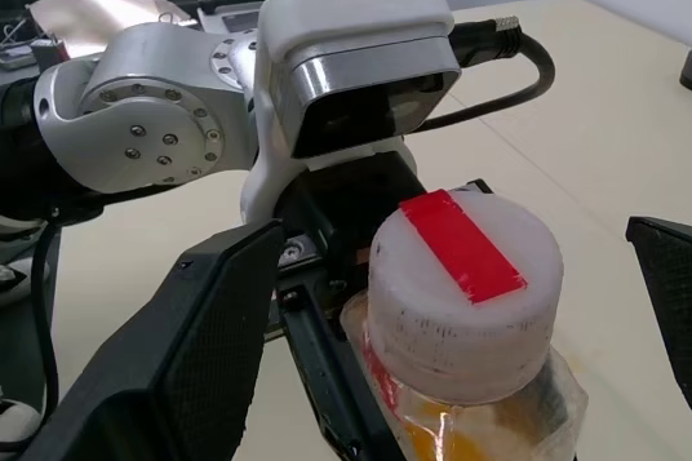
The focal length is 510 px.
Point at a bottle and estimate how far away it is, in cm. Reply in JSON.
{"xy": [448, 329], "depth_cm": 8.6}
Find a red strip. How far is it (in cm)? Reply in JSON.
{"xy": [466, 252], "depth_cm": 9.6}
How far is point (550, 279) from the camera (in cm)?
9.3
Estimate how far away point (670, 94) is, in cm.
59.4
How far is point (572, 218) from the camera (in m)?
0.41
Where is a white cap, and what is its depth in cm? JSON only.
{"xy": [462, 351], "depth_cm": 8.7}
